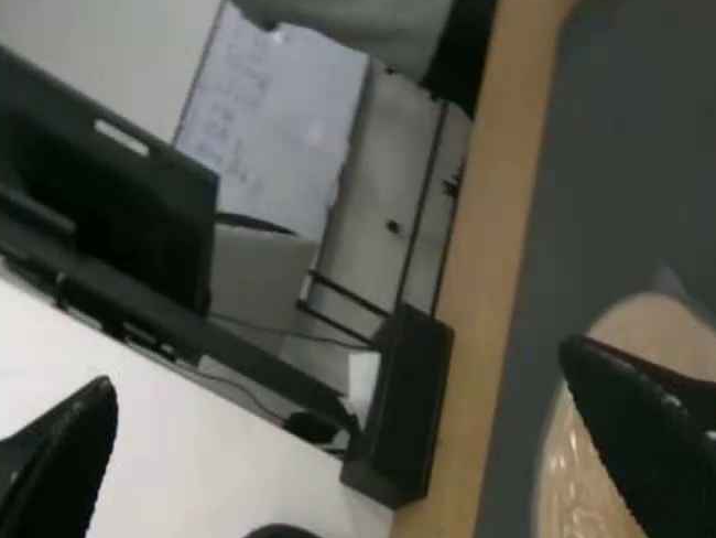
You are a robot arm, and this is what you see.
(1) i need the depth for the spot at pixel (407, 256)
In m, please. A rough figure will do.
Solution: About 3.76m.
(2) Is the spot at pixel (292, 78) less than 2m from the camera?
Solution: No.
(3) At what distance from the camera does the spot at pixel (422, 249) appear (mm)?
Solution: About 3793mm.
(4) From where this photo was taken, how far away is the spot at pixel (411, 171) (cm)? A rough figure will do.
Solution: About 391cm.
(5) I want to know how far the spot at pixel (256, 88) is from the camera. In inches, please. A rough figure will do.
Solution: About 132in.
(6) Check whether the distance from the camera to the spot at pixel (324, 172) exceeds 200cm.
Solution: Yes.
